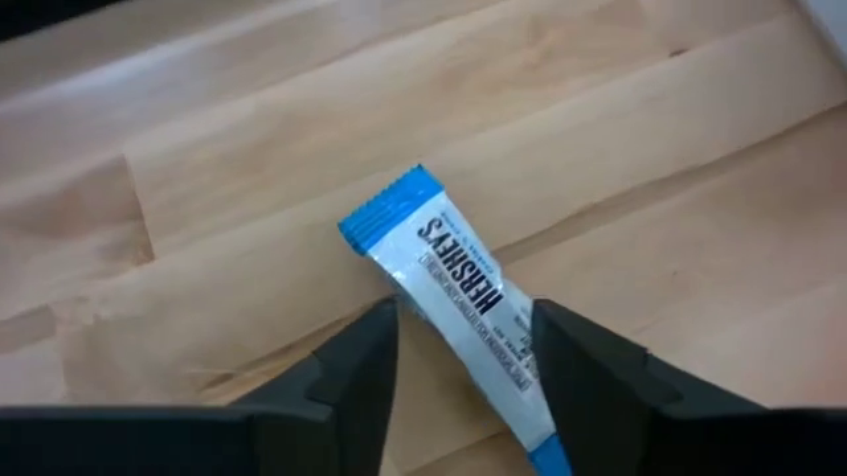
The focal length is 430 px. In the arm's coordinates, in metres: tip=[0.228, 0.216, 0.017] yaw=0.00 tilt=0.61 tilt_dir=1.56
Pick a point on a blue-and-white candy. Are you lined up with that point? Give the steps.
Blue-and-white candy: pixel (458, 286)
Where the gripper would land if lowered vertically: (464, 319)
Gap right in the picture ≈ -0.001 m
Gap up in the picture ≈ 0.009 m
Picture right, in the arm's axes = (cos(yaw), sin(yaw)) = (cos(0.00), sin(0.00)) = (1.000, 0.000)
Picture up, in the arm's axes = (-sin(yaw), cos(yaw)) = (0.000, 1.000)
Move = gap right × picture right + gap up × picture up = -0.001 × (1.000, 0.000) + 0.009 × (0.000, 1.000) = (-0.001, 0.009) m
New position = tip + move = (0.228, 0.216) + (-0.001, 0.009) = (0.227, 0.225) m
Length of the move = √((-0.001)² + 0.009²) = 0.009 m
Lined up (within 0.02 m)? 0.009 < 0.02, so yes
